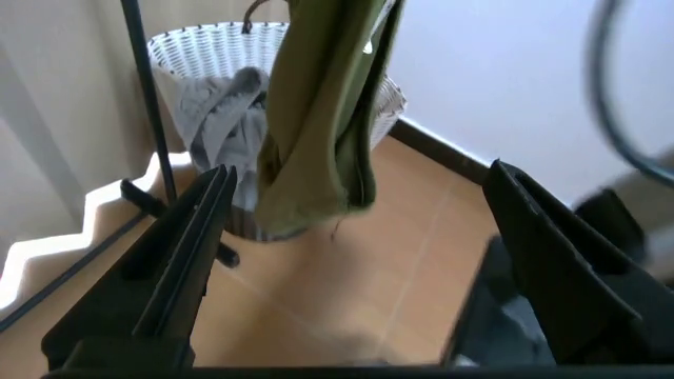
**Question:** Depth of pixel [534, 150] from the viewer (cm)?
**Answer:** Maybe 116.1 cm.

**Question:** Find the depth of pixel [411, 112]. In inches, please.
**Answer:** It's roughly 51.9 in from the lens.

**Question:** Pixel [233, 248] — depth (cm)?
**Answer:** 93.4 cm, roughly.

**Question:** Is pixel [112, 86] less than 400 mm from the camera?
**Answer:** No

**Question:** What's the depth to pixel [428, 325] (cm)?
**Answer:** It's roughly 89.0 cm from the lens.

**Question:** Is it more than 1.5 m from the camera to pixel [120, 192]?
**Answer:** No

